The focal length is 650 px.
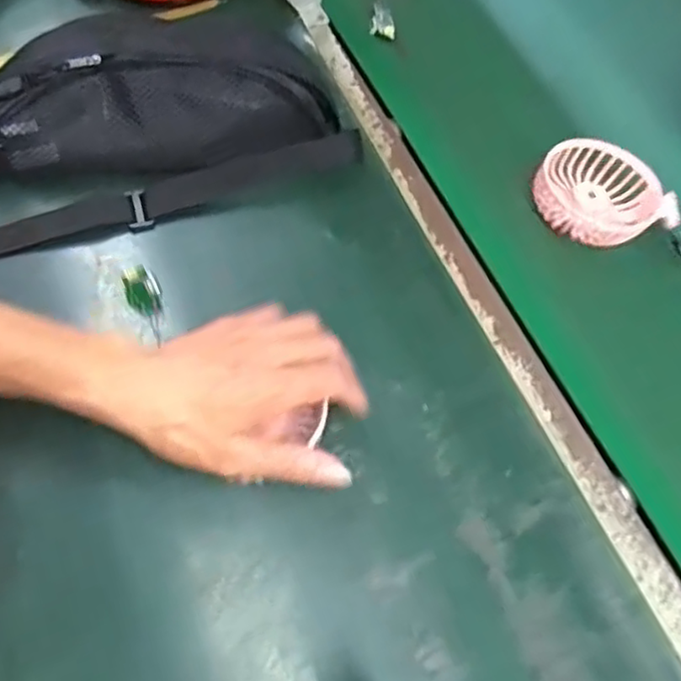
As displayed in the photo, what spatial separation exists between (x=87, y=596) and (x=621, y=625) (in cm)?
31.1

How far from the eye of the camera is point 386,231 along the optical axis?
50.5cm

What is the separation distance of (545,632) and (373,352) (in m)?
0.19

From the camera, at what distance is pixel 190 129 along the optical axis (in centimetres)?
46.7

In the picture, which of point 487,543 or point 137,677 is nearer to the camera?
point 137,677

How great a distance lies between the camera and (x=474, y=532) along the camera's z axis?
0.44m

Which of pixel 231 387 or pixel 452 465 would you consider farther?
pixel 452 465

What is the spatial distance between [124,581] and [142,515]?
3.8 centimetres

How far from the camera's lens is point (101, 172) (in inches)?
18.32

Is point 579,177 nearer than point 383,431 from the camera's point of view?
No

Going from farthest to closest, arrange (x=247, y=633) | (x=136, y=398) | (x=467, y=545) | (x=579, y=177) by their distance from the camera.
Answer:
(x=579, y=177), (x=467, y=545), (x=247, y=633), (x=136, y=398)

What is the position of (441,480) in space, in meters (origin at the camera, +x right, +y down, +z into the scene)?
(0.060, 0.086, 0.448)

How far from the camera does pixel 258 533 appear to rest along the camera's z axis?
0.41m

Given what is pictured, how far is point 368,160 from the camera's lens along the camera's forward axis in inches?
20.03

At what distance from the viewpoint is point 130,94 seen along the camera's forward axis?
444 mm

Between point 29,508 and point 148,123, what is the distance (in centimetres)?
27.9

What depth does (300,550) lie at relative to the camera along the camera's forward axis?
41.5cm

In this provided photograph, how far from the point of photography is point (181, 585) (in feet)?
1.30

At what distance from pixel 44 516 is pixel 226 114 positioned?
304mm

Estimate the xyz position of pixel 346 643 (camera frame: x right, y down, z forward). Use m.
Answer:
(-0.001, 0.171, 0.403)

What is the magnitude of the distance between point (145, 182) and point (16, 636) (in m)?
0.31

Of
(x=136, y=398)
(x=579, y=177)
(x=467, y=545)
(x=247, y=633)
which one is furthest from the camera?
(x=579, y=177)

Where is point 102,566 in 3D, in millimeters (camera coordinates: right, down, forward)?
(-144, 135, 390)
